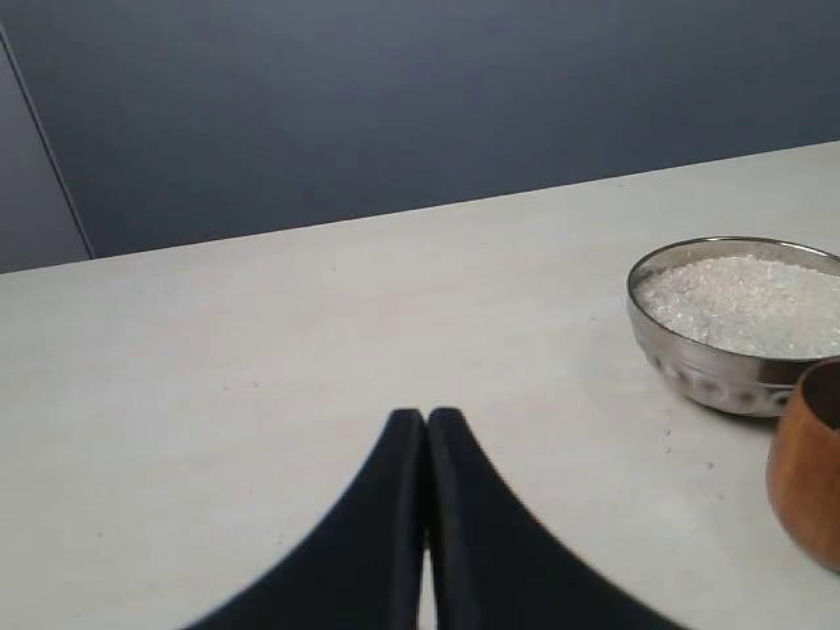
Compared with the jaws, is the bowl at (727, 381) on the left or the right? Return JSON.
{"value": "right"}

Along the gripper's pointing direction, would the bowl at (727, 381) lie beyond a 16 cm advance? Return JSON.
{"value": true}

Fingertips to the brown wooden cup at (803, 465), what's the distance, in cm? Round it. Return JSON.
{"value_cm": 22}

